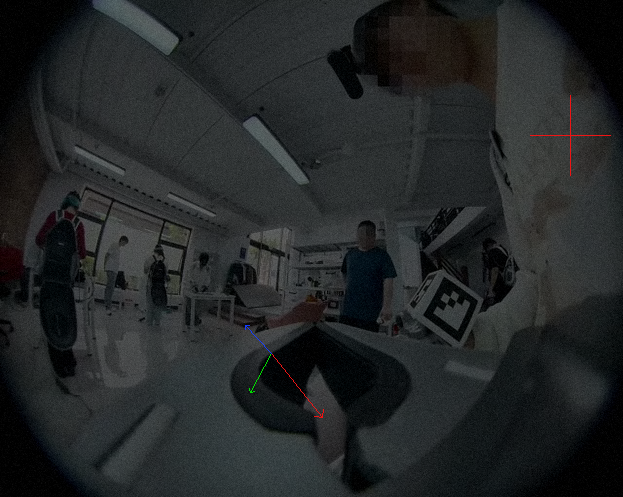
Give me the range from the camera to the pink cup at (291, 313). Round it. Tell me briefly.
About 155 centimeters.
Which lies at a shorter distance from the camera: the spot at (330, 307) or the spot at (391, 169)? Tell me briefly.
The spot at (391, 169), I think.
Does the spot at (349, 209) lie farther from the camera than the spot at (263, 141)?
yes
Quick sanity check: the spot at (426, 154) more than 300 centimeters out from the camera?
no
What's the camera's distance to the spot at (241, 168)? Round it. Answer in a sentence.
That's 219 centimeters.
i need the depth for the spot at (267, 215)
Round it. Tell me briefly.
391 centimeters from the camera.
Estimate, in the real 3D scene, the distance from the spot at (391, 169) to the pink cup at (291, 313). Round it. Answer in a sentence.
My estimate is 264 centimeters.
